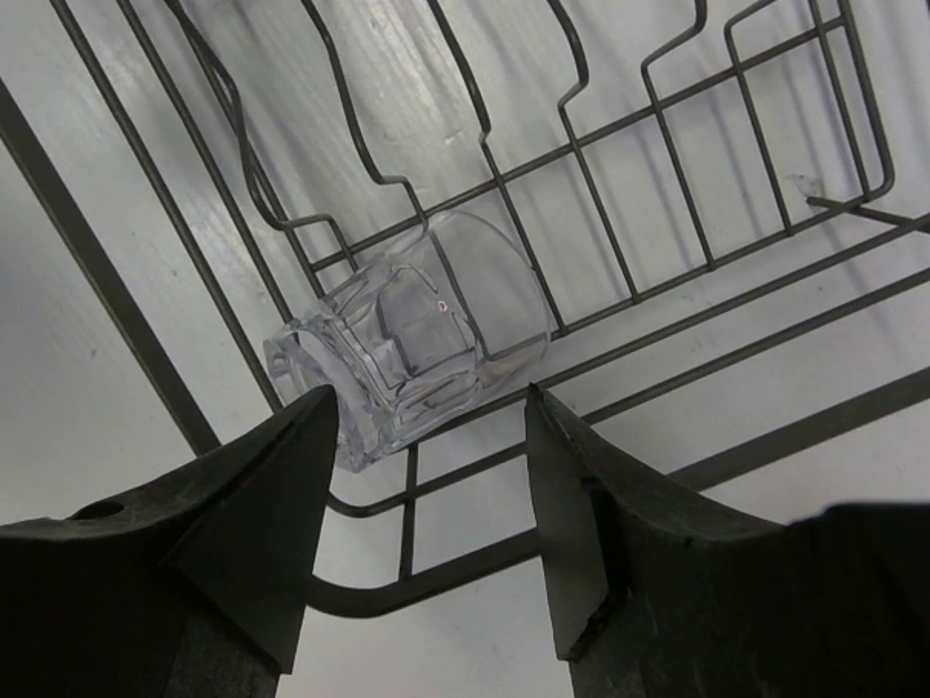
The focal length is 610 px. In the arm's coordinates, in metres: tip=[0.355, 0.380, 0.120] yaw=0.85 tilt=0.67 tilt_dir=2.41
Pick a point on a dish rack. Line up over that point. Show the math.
Dish rack: pixel (832, 29)
Going straight down, the gripper lands at: (432, 368)
Offset right in the picture ≈ 0.150 m
Offset up in the picture ≈ 0.111 m
Picture right, in the arm's axes = (cos(yaw), sin(yaw)) = (cos(0.85), sin(0.85)) = (0.660, 0.751)
Picture up, in the arm's axes = (-sin(yaw), cos(yaw)) = (-0.751, 0.660)
Move = offset right · picture right + offset up · picture up = 0.150 · (0.660, 0.751) + 0.111 · (-0.751, 0.660) = (0.016, 0.186) m
New position = tip + move = (0.355, 0.380) + (0.016, 0.186) = (0.371, 0.566) m
Distance to move = √(0.016² + 0.186²) = 0.187 m
Lined up to begin with (within 0.02 m)? 0.187 ≥ 0.02, so no
